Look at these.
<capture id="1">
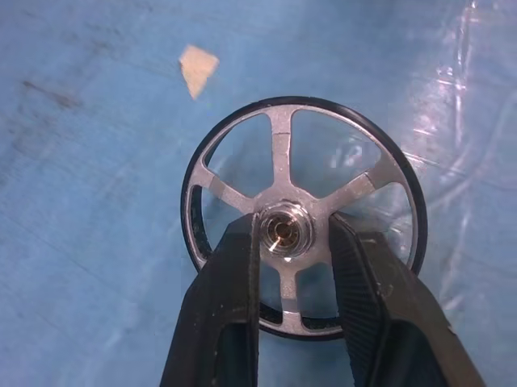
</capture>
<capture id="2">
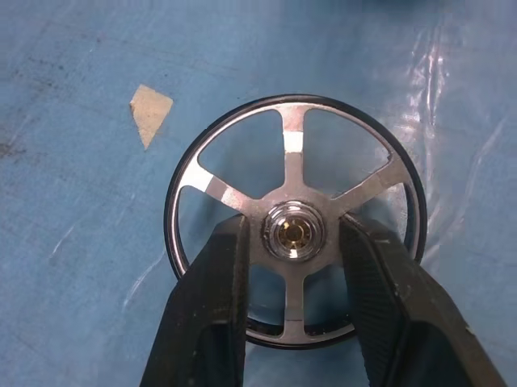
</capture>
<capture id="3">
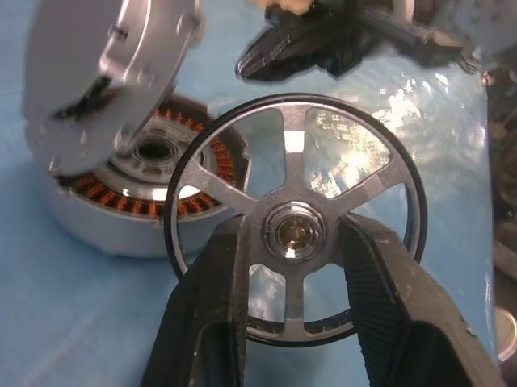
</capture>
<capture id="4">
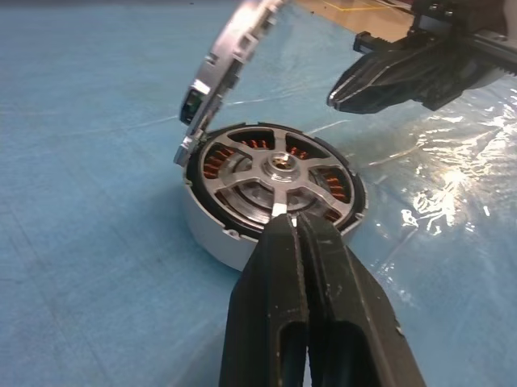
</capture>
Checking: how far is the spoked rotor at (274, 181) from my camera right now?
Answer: The depth is 15.4 centimetres.
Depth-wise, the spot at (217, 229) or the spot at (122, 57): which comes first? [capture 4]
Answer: The spot at (217, 229).
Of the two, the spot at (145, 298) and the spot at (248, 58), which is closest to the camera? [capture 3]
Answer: The spot at (145, 298) is nearer the lens.
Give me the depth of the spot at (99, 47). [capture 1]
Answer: 21.0 centimetres or so.
